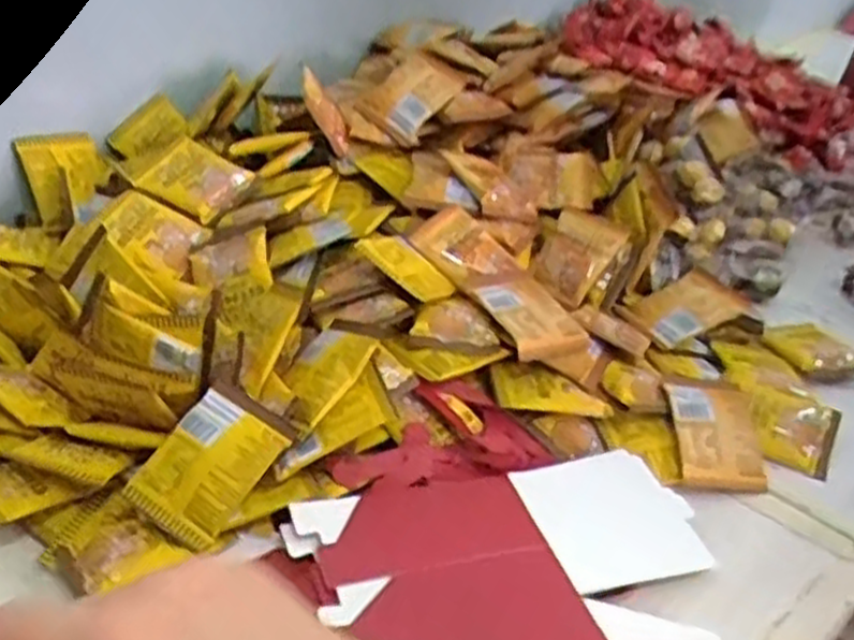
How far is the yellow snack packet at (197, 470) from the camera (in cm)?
52.5
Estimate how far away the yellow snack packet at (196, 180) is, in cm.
72.2
